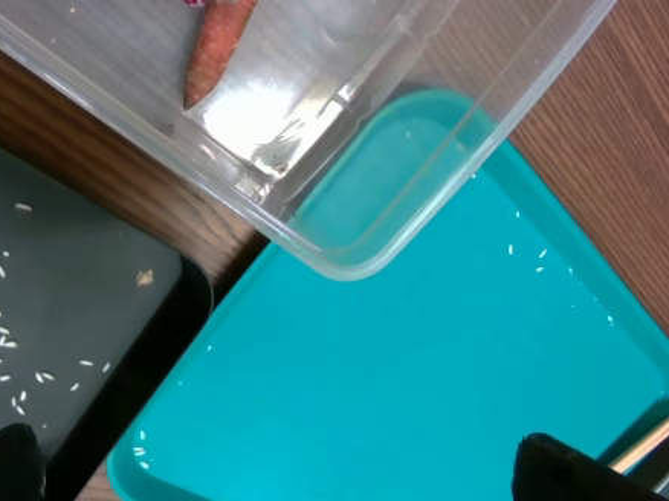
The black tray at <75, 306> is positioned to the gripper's left.
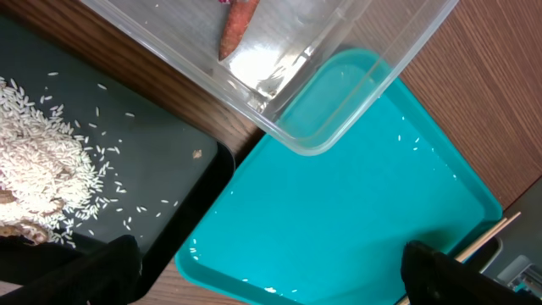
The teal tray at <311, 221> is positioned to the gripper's right.
